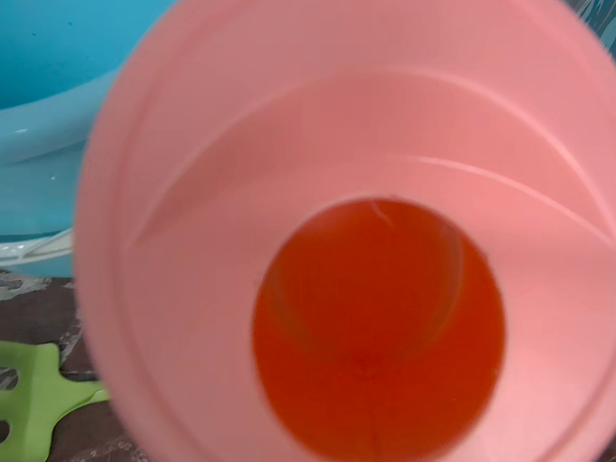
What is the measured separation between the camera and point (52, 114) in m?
0.156

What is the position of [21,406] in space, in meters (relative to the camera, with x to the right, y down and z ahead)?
(-0.179, 0.107, 0.265)

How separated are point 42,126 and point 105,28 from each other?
19.7 centimetres

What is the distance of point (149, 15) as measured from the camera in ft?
0.916

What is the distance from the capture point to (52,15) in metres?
0.312

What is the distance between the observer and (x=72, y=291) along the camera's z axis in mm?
320

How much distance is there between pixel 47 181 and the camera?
196 mm

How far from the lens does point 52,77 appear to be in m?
0.335

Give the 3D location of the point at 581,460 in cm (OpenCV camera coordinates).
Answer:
(4.6, 3.6, 5.1)

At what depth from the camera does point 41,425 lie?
26.5cm

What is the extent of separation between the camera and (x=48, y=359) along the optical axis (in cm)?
28.5

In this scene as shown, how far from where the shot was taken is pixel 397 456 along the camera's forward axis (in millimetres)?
67

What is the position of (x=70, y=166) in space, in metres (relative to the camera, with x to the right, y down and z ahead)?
(-0.106, -0.027, 0.193)

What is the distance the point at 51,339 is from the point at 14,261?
0.113m
